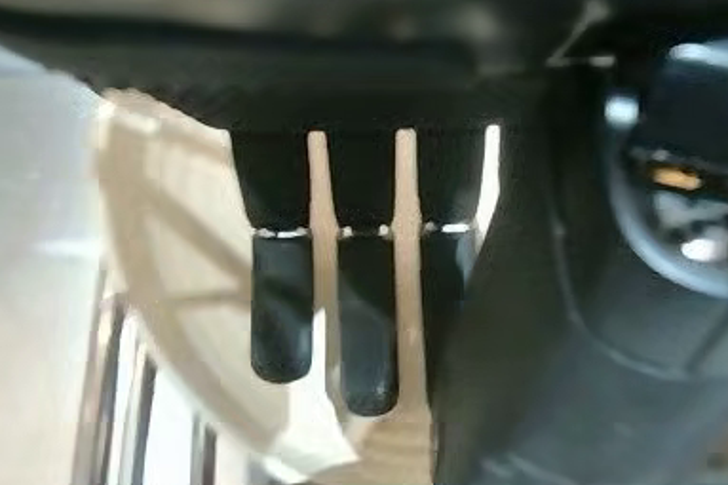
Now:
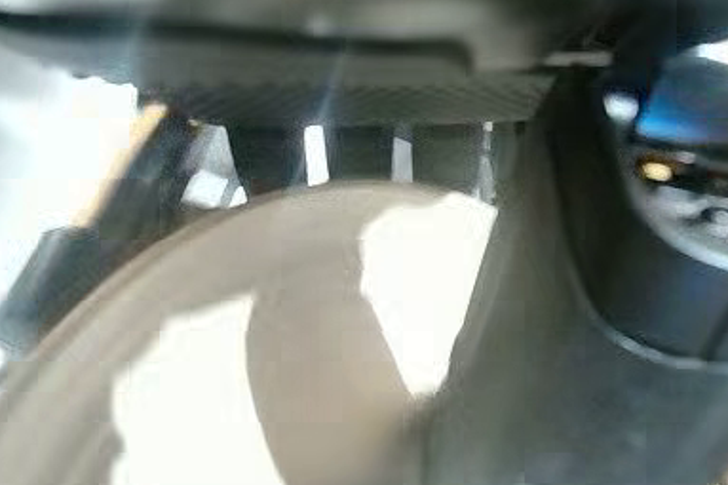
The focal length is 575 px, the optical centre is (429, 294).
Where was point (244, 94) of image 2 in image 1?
on the gripper
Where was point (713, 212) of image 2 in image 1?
on the gripper
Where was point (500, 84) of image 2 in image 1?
on the gripper
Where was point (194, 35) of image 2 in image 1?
on the gripper
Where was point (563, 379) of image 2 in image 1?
on the gripper
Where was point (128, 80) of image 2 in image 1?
on the gripper
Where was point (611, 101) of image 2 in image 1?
on the gripper
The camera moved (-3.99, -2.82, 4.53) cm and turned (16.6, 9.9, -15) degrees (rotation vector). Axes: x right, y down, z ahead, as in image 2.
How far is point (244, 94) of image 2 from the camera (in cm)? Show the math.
Match in image 1: it moves with the camera, so can't triangulate
Depth ~ 7.0 cm
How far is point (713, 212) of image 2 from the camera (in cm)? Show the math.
Match in image 1: it moves with the camera, so can't triangulate
Depth ~ 5.0 cm
